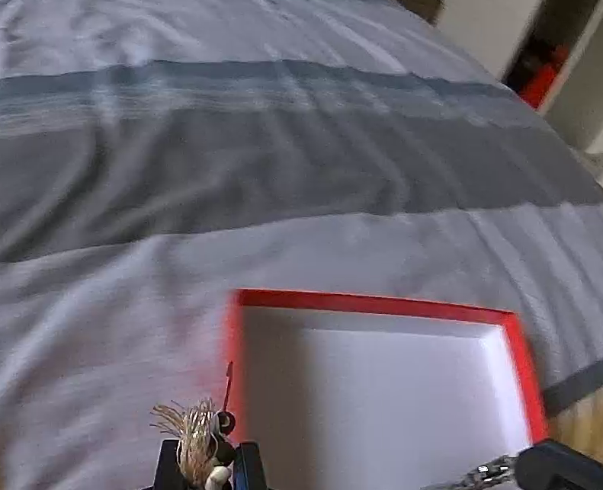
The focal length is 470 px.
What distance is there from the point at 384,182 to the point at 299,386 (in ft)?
0.735

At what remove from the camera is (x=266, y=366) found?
273 millimetres

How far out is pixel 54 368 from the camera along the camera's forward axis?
23.1cm

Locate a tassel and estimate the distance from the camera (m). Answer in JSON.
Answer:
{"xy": [194, 440], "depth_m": 0.102}

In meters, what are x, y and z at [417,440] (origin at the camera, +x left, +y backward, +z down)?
(-0.078, -0.275, 0.119)

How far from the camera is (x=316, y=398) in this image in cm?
27.2

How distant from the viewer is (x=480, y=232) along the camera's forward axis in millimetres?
427

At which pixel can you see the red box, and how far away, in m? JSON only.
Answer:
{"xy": [382, 302], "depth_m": 0.291}

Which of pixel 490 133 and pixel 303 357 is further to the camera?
pixel 490 133

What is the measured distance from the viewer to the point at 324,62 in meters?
0.583

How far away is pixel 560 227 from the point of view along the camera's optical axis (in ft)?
1.606

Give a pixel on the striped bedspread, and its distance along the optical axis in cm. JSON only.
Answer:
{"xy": [122, 158], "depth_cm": 35.8}

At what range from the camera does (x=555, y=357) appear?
0.357 m

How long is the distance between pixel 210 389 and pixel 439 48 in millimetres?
751

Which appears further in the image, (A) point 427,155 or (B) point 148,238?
(A) point 427,155

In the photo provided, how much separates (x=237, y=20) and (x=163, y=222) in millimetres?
431

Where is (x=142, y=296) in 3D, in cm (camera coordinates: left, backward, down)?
(9.9, -28.1, 3.1)

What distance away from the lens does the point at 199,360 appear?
266 mm

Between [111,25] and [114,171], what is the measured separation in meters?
0.316
